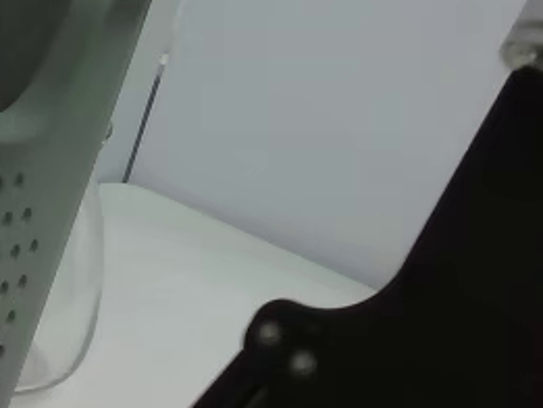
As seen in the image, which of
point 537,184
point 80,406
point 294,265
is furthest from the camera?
point 294,265

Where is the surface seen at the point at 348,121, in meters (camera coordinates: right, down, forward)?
(0.053, -0.057, 0.891)

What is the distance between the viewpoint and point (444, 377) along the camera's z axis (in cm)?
28.0

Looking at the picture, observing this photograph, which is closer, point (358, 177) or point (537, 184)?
point (537, 184)

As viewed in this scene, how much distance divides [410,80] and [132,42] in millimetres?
571

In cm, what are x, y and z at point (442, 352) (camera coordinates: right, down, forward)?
(3.6, 3.1, 27.9)

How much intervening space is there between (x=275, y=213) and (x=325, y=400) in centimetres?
62.8

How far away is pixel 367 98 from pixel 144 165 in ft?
0.57

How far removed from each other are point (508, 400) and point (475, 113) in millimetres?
605

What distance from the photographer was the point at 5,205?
11.55 inches

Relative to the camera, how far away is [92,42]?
0.29 m

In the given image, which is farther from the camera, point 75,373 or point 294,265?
point 294,265

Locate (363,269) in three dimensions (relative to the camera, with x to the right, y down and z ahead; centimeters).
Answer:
(6.3, 4.5, 90.3)

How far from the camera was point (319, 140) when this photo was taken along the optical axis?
0.90m

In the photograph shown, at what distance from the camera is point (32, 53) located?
1.231 ft

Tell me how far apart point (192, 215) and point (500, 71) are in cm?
22.9

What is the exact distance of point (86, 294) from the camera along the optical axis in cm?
59.2

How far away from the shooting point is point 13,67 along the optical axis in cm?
37.8

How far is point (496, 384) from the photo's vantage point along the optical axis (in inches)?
10.87

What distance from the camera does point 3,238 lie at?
300 millimetres

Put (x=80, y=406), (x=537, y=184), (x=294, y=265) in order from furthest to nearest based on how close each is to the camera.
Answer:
(x=294, y=265), (x=80, y=406), (x=537, y=184)

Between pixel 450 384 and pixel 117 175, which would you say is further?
pixel 117 175

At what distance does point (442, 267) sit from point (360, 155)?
0.61 metres
